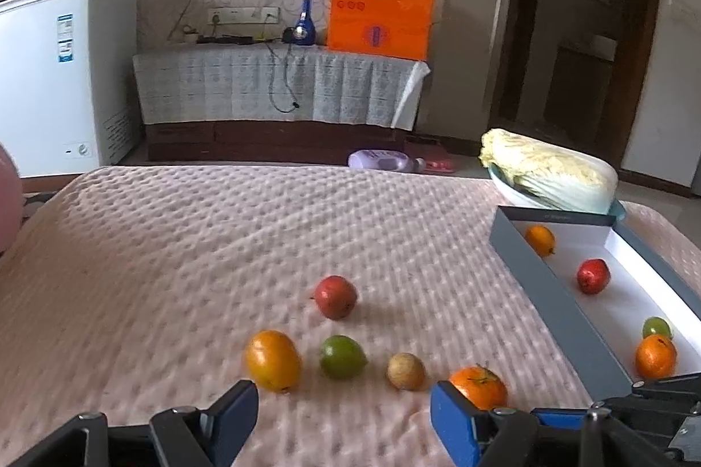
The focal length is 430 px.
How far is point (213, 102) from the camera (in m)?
1.635
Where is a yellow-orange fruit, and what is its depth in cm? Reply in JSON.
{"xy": [273, 360], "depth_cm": 24.7}
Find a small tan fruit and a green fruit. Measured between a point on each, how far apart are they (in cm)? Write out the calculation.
Small tan fruit: pixel (405, 372), depth ≈ 26.1 cm
Green fruit: pixel (342, 357), depth ≈ 26.3 cm
Difference across the image ≈ 4.0 cm
Depth difference = 26.3 - 26.1 = 0.2 cm
Straight-line distance = √(difference across the image² + depth difference²) = √(4.0² + 0.2²) = 4.0 cm
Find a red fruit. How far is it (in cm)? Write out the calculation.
Location: (335, 297)
Edge pixels: (319, 281), (351, 313)
Size in pixels = √((351 - 319)² + (313 - 281)²) = 45 px
Real size ≈ 3.3 cm
Depth = focal length × real size / size in pixels = 430 × 3.3 / 45 = 31.5 cm
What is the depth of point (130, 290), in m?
0.320
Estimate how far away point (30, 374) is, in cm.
23.4
